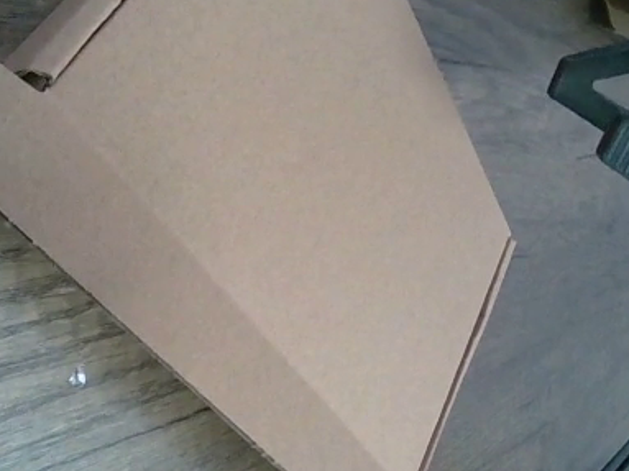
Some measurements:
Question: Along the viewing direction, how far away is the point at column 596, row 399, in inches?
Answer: 20 inches.

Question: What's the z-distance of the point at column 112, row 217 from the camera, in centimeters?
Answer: 14 centimeters.

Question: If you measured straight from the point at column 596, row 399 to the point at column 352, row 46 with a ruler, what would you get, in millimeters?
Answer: 419 millimeters.

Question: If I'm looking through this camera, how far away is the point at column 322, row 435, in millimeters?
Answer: 193 millimeters.

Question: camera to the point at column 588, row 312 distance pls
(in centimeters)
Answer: 50 centimeters.

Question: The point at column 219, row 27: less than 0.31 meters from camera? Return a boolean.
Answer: True

